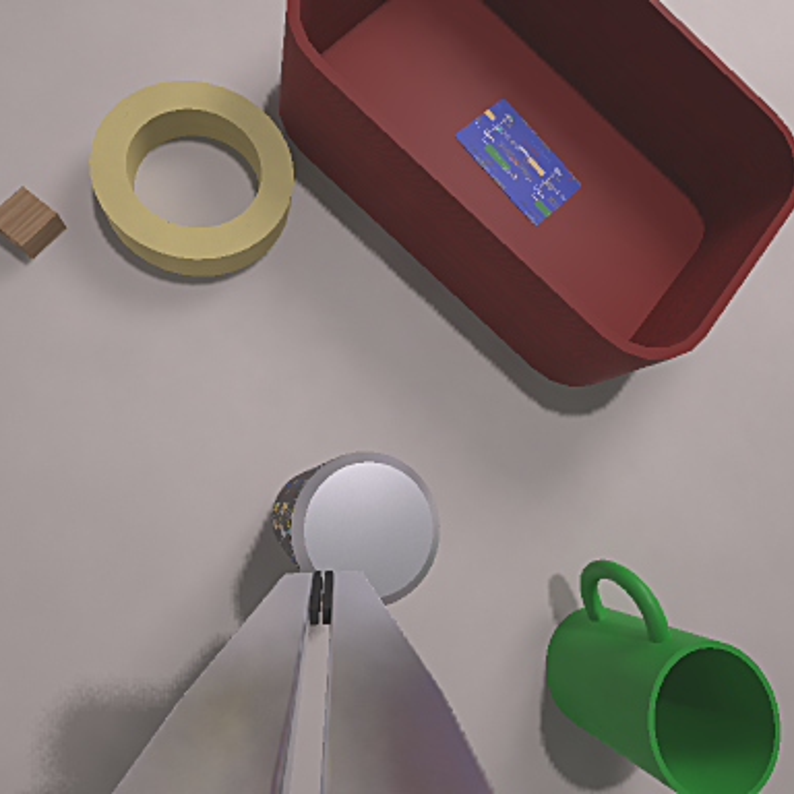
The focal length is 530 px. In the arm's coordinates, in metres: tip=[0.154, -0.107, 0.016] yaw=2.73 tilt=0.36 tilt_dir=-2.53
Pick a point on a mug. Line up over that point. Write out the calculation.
Mug: pixel (695, 701)
Where the gripper would land: (311, 565)
Offset right in the picture ≈ 0.222 m
Offset up in the picture ≈ -0.097 m
Picture right, in the arm's axes = (cos(yaw), sin(yaw)) = (cos(2.73), sin(2.73)) = (-0.916, 0.400)
Picture up, in the arm's axes = (-sin(yaw), cos(yaw)) = (-0.400, -0.916)
Move = offset right * picture right + offset up * picture up = 0.222 * (-0.916, 0.400) + (-0.097) * (-0.400, -0.916) = (-0.165, 0.178) m
Goal = tip + move = (0.154, -0.107) + (-0.165, 0.178) = (-0.011, 0.071) m
Distance to move = sqrt((-0.165)^2 + 0.178^2) = 0.243 m
Lined up before the move (within 0.02 m)? 0.243 >= 0.02, so no
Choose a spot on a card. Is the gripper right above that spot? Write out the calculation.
Card: pixel (517, 162)
Where the gripper would land: (311, 565)
Offset right in the picture ≈ 0.170 m
Offset up in the picture ≈ 0.251 m
Picture right, in the arm's axes = (cos(yaw), sin(yaw)) = (cos(2.73), sin(2.73)) = (-0.916, 0.400)
Picture up, in the arm's axes = (-sin(yaw), cos(yaw)) = (-0.400, -0.916)
Move = offset right * picture right + offset up * picture up = 0.170 * (-0.916, 0.400) + 0.251 * (-0.400, -0.916) = (-0.256, -0.162) m
Goal = tip + move = (0.154, -0.107) + (-0.256, -0.162) = (-0.102, -0.269) m
Distance to move = sqrt((-0.256)^2 + (-0.162)^2) = 0.303 m
Lined up (within 0.02 m)? 0.303 >= 0.02, so no
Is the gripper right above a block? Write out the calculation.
Block: pixel (27, 222)
Where the gripper would land: (311, 565)
Offset right in the picture ≈ -0.137 m
Offset up in the picture ≈ 0.176 m
Picture right, in the arm's axes = (cos(yaw), sin(yaw)) = (cos(2.73), sin(2.73)) = (-0.916, 0.400)
Picture up, in the arm's axes = (-sin(yaw), cos(yaw)) = (-0.400, -0.916)
Move = offset right * picture right + offset up * picture up = -0.137 * (-0.916, 0.400) + 0.176 * (-0.400, -0.916) = (0.055, -0.216) m
Goal = tip + move = (0.154, -0.107) + (0.055, -0.216) = (0.209, -0.323) m
Distance to move = sqrt(0.055^2 + (-0.216)^2) = 0.223 m
Lined up (within 0.02 m)? 0.223 >= 0.02, so no
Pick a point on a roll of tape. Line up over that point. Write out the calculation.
Roll of tape: pixel (191, 118)
Where the gripper would land: (311, 565)
Offset right in the picture ≈ -0.053 m
Offset up in the picture ≈ 0.251 m
Picture right, in the arm's axes = (cos(yaw), sin(yaw)) = (cos(2.73), sin(2.73)) = (-0.916, 0.400)
Picture up, in the arm's axes = (-sin(yaw), cos(yaw)) = (-0.400, -0.916)
Move = offset right * picture right + offset up * picture up = -0.053 * (-0.916, 0.400) + 0.251 * (-0.400, -0.916) = (-0.052, -0.251) m
Goal = tip + move = (0.154, -0.107) + (-0.052, -0.251) = (0.102, -0.358) m
Distance to move = sqrt((-0.052)^2 + (-0.251)^2) = 0.256 m
Lined up before the move (within 0.02 m)? 0.256 >= 0.02, so no
